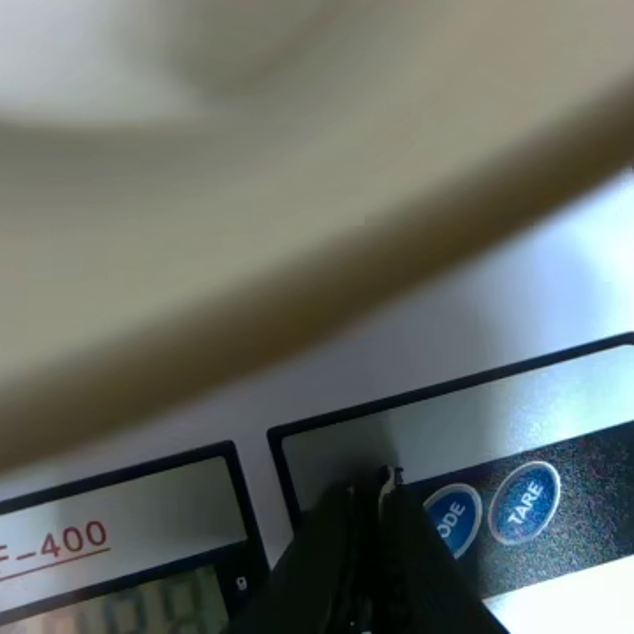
[request] Suppose the robot wants the blue TARE button at x=527, y=499 to leave its view as fast as possible. Should it rotate the camera left or right?
[reply] Left.
[request] In a 1x2 grid whose cells are indexed by increasing x, which cell contains the scale at x=502, y=386, column 0 or column 1?
[reply] Column 1.
[request] Would the scale at x=502, y=386 appear on the right or left if this photo were shown mirrored?
[reply] Left.
